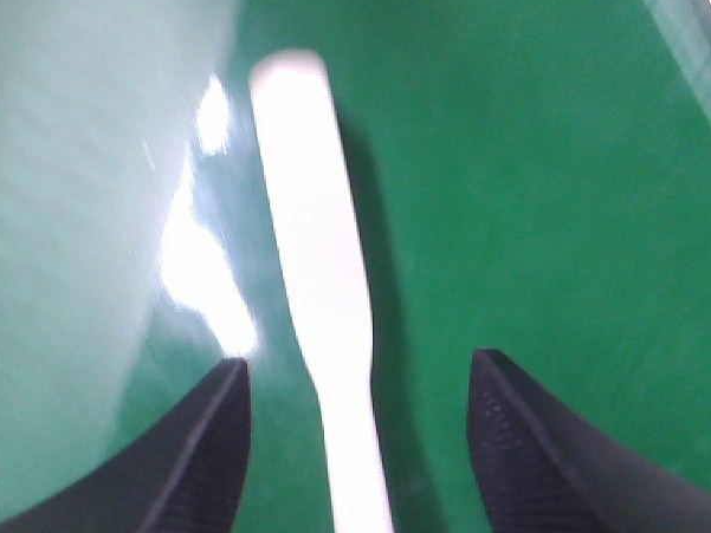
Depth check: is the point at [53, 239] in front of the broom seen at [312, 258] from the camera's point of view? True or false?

false

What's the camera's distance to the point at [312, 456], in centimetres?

31.3 cm, roughly.

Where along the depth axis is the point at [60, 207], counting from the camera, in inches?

The depth is 13.1 in.

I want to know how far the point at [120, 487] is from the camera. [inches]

It's about 2.9 in away.

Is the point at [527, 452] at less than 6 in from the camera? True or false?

true

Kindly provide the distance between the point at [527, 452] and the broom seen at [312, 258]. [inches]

I get 7.4 in.

